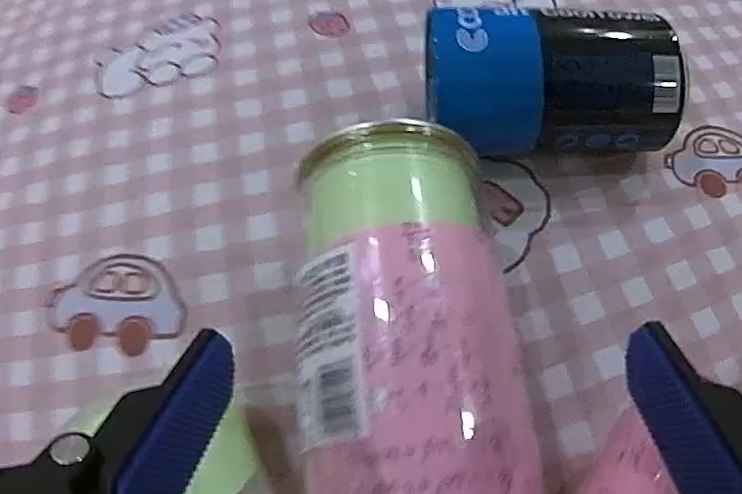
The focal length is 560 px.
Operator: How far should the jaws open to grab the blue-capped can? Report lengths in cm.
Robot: 5.9 cm
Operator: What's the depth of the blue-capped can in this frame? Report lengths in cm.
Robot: 21.0 cm
